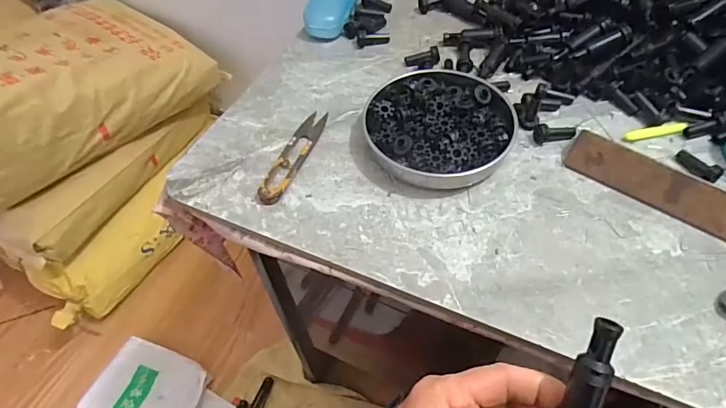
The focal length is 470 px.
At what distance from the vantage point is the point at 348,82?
51.2cm

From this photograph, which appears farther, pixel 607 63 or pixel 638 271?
pixel 607 63

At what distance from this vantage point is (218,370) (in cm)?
111.9

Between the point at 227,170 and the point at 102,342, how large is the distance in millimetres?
995

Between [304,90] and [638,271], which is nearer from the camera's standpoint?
[638,271]

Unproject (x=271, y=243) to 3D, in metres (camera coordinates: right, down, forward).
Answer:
(-0.078, 0.034, 0.405)

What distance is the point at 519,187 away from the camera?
414 mm

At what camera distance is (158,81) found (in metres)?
1.109

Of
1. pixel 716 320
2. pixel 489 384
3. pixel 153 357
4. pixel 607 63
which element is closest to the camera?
pixel 489 384

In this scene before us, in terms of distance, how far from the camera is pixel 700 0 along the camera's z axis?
19.41 inches

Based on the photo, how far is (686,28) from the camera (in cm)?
48.7

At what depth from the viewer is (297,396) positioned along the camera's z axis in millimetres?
1058

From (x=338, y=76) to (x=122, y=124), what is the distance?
75.7 cm

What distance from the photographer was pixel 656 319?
1.103 ft

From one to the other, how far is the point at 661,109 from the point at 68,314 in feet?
3.946

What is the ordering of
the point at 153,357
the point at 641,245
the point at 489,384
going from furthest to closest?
1. the point at 153,357
2. the point at 641,245
3. the point at 489,384

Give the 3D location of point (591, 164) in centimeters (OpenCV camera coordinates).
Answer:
(20.7, -3.6, 41.3)

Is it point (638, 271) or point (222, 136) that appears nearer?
point (638, 271)

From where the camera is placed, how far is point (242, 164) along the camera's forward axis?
1.461 feet

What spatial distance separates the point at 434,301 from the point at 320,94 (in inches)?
10.30

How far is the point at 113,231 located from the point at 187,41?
522 mm

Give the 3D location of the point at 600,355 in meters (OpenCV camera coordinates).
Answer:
(0.117, 0.074, 0.228)

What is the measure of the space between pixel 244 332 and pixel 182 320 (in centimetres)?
18.2
